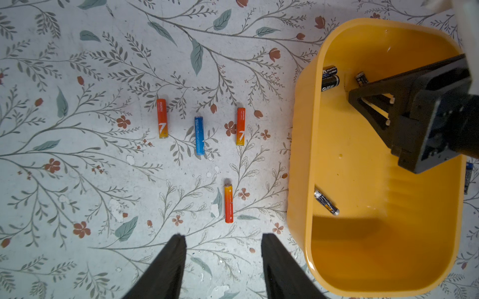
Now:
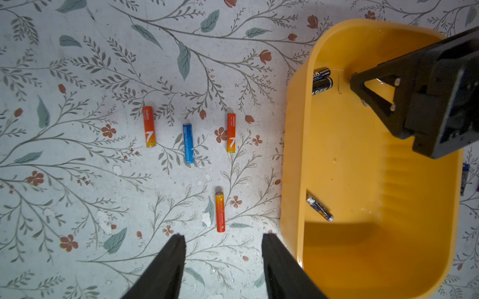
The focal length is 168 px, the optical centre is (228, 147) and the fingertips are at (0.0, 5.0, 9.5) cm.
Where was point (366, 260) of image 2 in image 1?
[371, 255]
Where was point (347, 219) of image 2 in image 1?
[353, 214]
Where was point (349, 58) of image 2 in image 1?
[356, 56]
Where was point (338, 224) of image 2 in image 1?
[344, 219]
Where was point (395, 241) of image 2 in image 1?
[400, 236]
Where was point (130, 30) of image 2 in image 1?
[147, 27]
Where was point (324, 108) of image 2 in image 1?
[331, 104]
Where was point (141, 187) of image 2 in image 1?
[152, 177]
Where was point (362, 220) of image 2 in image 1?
[367, 215]
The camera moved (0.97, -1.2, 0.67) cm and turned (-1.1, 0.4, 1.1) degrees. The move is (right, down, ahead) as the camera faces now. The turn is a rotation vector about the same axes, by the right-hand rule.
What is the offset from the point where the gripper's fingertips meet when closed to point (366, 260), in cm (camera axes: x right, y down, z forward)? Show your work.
Same point in image 1: (371, 255)
Lens distortion: small
Corrected for the turn = (371, 255) rotated by (1.1, -0.4, -1.1) degrees = (369, 247)
Disparity in y = 247 - 260 = -13 px
Pixels from centre = 247 - 147 = 100 px
Depth = (focal length * move down - pixels from centre * move ahead) / disparity = (168 * (-1.2) - 100 * 0.67) / (-13) = (-201.6 - 67) / (-13) = -268.6 / (-13) = 20.7 cm
Right of the camera: about 17.1 cm
Down from the camera: about 13.1 cm
From the fingertips = (right, down, depth) - fingertips = (17.1, 13.1, 20.7) - (0.0, 5.0, 9.5) = (17.1, 8.1, 11.2) cm
Between the fingers? no
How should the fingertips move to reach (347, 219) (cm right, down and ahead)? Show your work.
Same point in image 1: (353, 214)
Lens distortion: small
Corrected for the turn = (353, 214) rotated by (1.1, -0.4, -1.1) degrees = (352, 208)
Disparity in y = 208 - 219 = -11 px
Pixels from centre = 208 - 147 = 61 px
Depth = (focal length * move down - pixels from centre * move ahead) / disparity = (168 * (-1.2) - 61 * 0.67) / (-11) = (-201.6 - 40.87) / (-11) = -242.47 / (-11) = 22.0 cm
Right of the camera: about 15.7 cm
Down from the camera: about 8.9 cm
From the fingertips = (right, down, depth) - fingertips = (15.7, 8.9, 22.0) - (0.0, 5.0, 9.5) = (15.7, 3.9, 12.5) cm
Between the fingers? no
